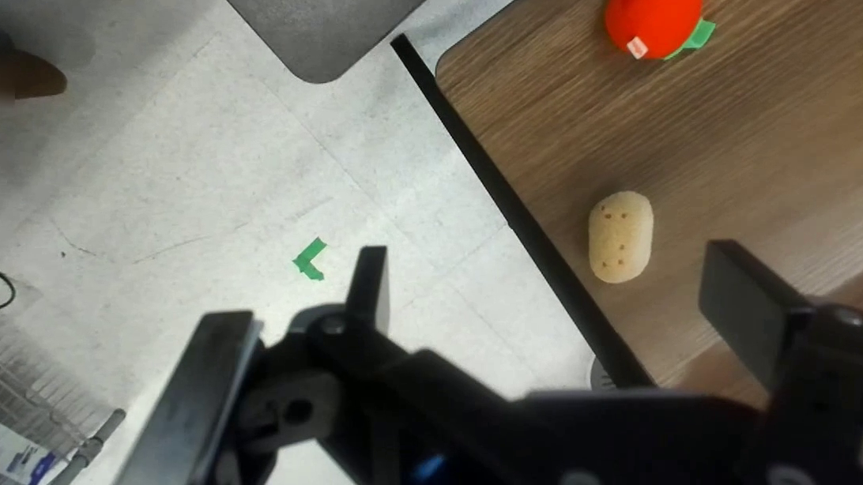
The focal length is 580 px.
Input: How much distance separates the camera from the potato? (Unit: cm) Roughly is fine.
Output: 35 cm
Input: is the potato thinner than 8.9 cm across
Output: yes
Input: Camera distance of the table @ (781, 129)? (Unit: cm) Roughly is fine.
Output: 37 cm
